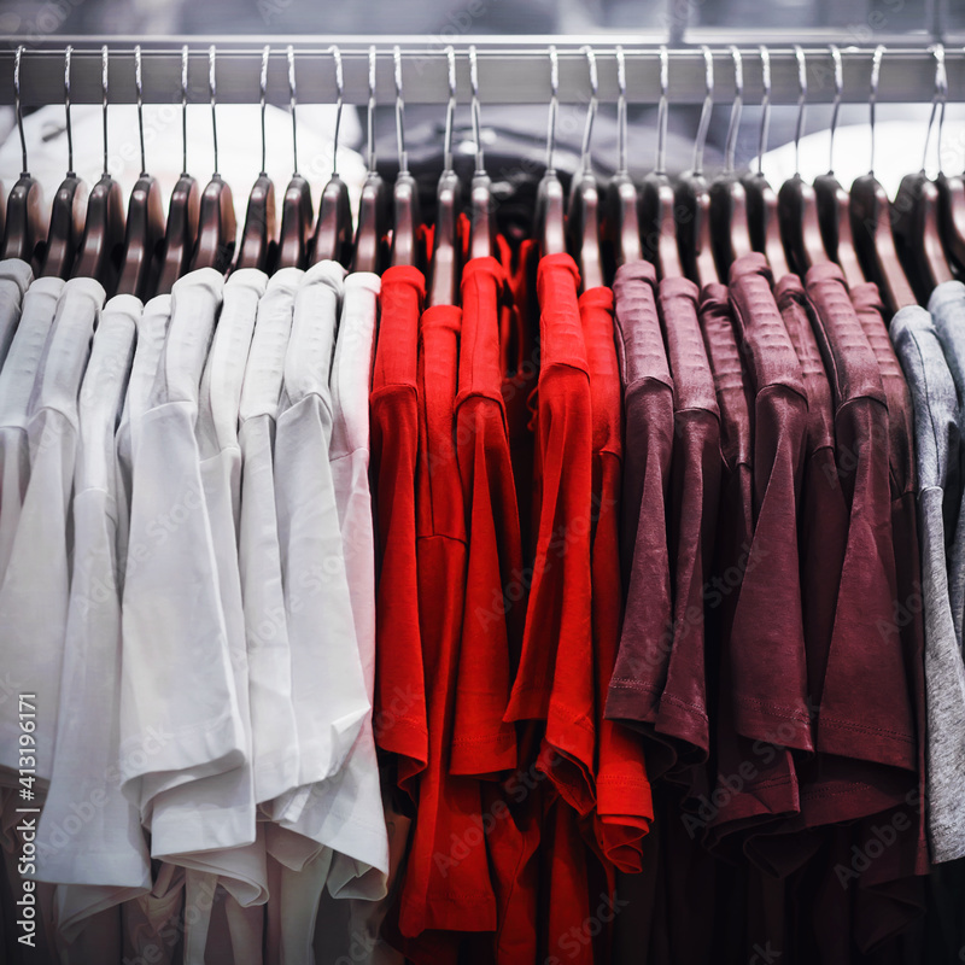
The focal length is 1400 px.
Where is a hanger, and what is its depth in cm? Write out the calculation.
Location: (878, 217)
Endpoints: (876, 48), (890, 311)
Size in pixels = √((890 - 876)² + (311 - 48)²) = 263 px
Physical size ≈ 17.5 cm
Depth = focal length × physical size / size in pixels = 1400 × 17.5 / 263 = 93.2 cm
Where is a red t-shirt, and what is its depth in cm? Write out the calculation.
Location: (607, 601)
Endpoints: (597, 292), (626, 871)
Size in pixels = √((626 - 597)² + (871 - 292)²) = 580 px
Physical size ≈ 32.1 cm
Depth = focal length × physical size / size in pixels = 1400 × 32.1 / 580 = 77.5 cm
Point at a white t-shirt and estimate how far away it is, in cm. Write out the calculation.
Location: (95, 661)
Endpoints: (71, 931), (115, 299)
Size in pixels = √((115 - 71)² + (931 - 299)²) = 634 px
Physical size ≈ 33.1 cm
Depth = focal length × physical size / size in pixels = 1400 × 33.1 / 634 = 73.1 cm
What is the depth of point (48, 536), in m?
0.742
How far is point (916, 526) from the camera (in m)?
0.790
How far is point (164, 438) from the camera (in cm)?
75.2
